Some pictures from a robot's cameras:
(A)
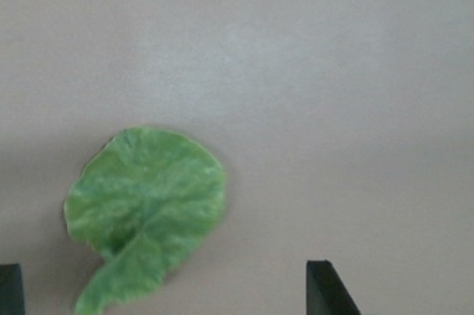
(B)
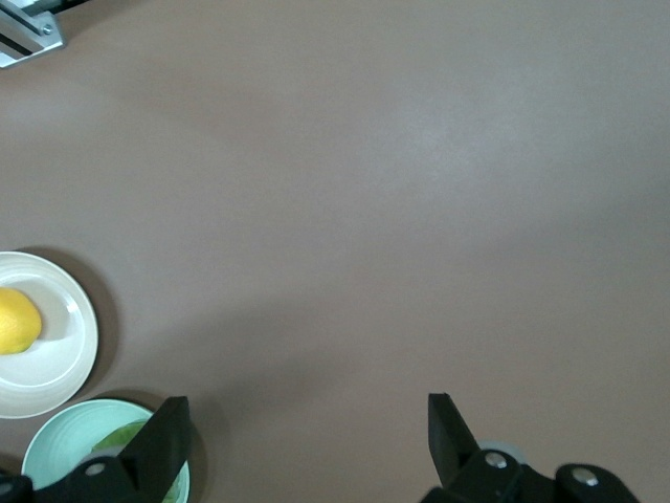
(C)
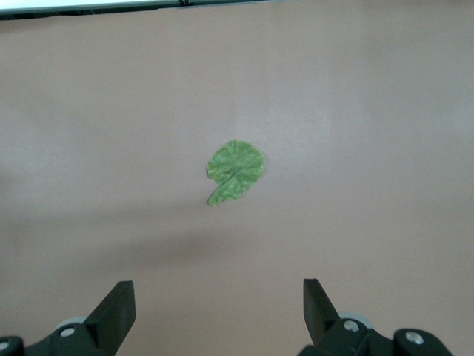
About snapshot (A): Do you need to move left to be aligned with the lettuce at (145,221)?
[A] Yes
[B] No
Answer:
[A] Yes
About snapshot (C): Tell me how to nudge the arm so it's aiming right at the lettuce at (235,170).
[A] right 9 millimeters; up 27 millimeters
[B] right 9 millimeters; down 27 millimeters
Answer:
[A] right 9 millimeters; up 27 millimeters
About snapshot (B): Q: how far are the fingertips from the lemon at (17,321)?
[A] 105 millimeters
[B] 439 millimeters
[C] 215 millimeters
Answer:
[B] 439 millimeters
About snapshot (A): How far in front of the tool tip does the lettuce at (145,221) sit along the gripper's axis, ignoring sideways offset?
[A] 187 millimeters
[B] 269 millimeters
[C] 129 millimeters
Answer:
[A] 187 millimeters
